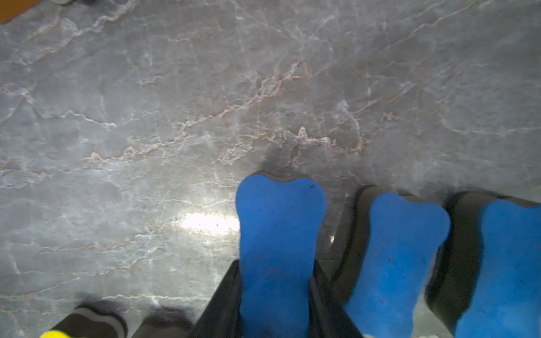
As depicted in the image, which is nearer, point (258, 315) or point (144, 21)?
point (258, 315)

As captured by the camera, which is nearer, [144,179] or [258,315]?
[258,315]

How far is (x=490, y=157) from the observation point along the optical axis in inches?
3.98

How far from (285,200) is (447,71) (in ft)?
0.342

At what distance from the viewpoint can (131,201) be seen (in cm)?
11.8

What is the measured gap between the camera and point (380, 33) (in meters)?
0.097

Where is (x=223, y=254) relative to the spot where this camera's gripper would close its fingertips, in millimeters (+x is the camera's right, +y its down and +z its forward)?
(-31, 1, 22)

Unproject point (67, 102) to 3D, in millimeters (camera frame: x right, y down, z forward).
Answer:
(-122, -34, 113)

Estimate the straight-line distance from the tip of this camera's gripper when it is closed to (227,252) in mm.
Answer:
35

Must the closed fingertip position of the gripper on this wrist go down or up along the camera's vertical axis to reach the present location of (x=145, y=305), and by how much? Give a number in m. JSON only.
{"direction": "down", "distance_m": 0.037}

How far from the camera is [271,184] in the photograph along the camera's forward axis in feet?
0.263

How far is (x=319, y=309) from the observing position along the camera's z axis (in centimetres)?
6.6

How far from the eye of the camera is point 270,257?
0.263 ft

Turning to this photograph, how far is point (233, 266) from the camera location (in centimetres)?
9.4

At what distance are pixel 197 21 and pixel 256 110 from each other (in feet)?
0.179

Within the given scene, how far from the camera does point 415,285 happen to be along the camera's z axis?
9.2cm

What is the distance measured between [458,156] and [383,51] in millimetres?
66

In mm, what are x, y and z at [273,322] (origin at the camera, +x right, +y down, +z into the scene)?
(1, 61, 78)

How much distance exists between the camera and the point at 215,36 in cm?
10.3

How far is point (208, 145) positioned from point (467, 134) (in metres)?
0.140

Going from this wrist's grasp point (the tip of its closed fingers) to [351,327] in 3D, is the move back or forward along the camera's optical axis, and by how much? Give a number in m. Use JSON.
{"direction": "back", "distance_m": 0.037}

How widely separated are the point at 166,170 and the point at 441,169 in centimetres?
15.6

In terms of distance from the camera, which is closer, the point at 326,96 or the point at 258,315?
the point at 258,315

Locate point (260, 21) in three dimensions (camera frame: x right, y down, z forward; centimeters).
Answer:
(-0.6, -7.1, 10.1)

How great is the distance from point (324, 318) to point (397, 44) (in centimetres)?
12.1
